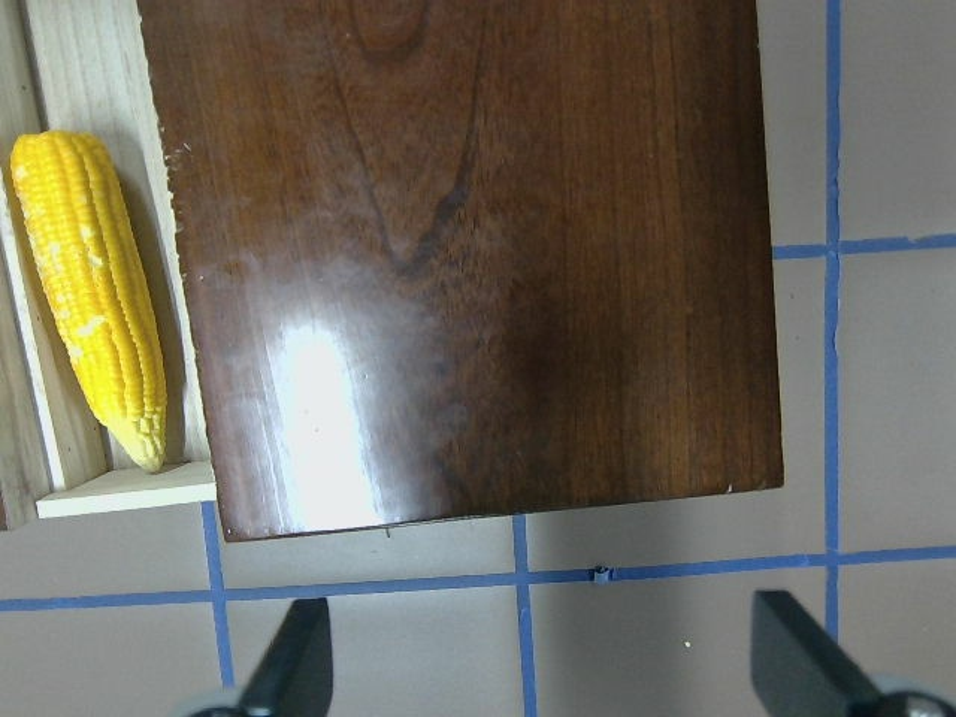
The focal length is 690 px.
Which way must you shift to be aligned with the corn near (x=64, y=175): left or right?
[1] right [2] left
2
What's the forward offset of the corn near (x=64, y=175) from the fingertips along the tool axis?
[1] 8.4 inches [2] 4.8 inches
1
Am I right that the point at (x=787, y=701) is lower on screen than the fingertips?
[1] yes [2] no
1
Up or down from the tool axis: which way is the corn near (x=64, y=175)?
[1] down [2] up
2
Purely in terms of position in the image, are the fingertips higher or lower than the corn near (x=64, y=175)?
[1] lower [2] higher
1
